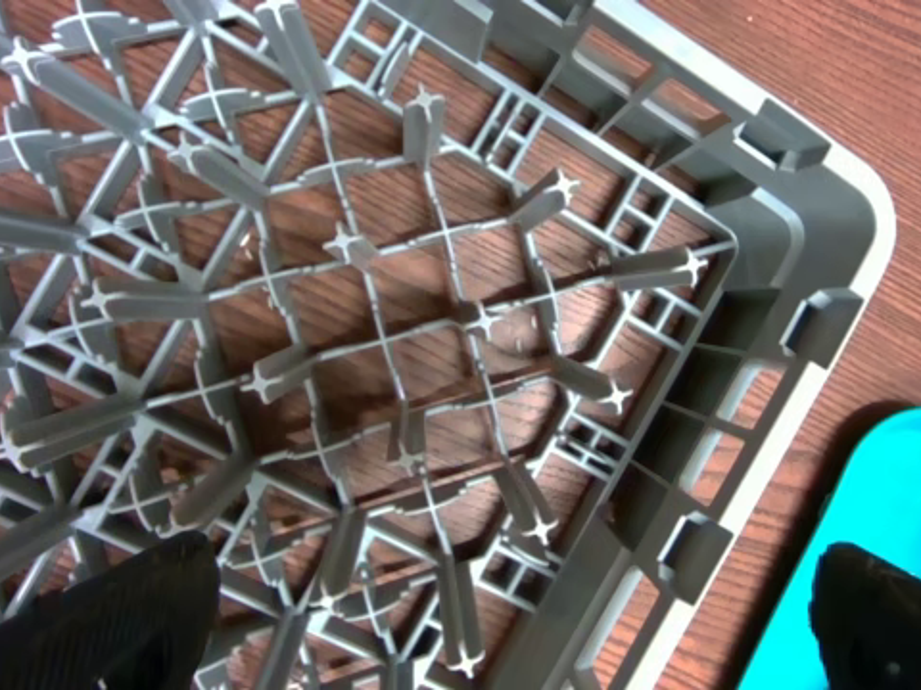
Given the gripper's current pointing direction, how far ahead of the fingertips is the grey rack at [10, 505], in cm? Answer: Around 13.2 centimeters
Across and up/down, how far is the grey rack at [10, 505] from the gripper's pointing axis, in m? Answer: Left by 0.213 meters / down by 0.102 meters
